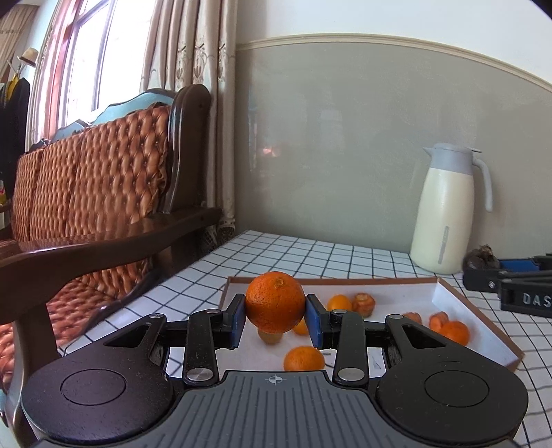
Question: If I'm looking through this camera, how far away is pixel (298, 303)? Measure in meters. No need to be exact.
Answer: approximately 0.14 meters

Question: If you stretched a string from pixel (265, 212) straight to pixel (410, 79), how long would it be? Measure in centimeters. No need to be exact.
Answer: approximately 55 centimeters

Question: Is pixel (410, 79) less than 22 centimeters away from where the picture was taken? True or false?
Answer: false

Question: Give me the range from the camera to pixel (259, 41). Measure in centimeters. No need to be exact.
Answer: approximately 60 centimeters

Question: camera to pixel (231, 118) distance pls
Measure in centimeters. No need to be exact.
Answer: approximately 66 centimeters

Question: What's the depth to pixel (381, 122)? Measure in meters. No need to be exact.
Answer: approximately 0.57 meters

